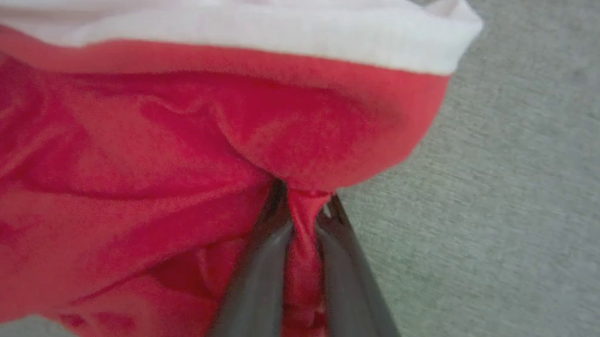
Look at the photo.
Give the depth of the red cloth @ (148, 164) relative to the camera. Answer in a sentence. It's roughly 95 millimeters from the lens.
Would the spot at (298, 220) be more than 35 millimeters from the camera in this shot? yes
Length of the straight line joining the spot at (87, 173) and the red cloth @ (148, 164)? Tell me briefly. Best guess: 24 millimeters.
